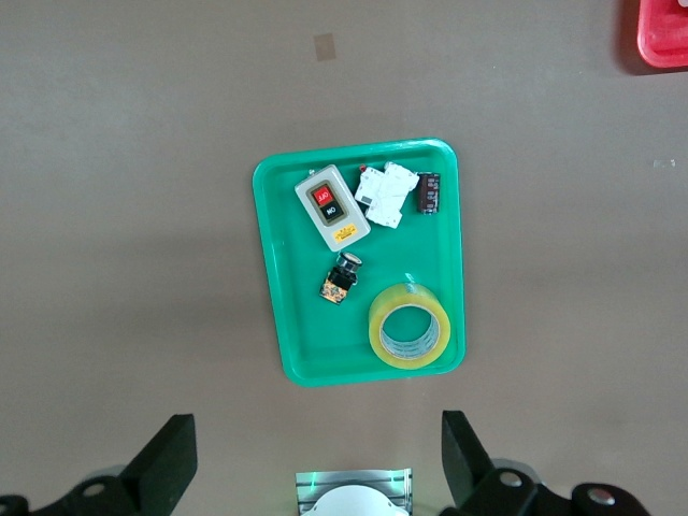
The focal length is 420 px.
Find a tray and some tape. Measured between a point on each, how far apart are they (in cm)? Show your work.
Tray: pixel (326, 349), depth: about 62.9 cm
Tape: pixel (414, 354), depth: about 58.8 cm
Offset across the image: about 12.6 cm
Depth offset = 62.9 - 58.8 = 4.1 cm
Total distance = sqrt(offset across the image^2 + depth offset^2) = sqrt(12.6^2 + 4.1^2) = 13.3 cm
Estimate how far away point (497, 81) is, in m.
0.533
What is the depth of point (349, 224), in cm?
52.9
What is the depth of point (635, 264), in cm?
59.9
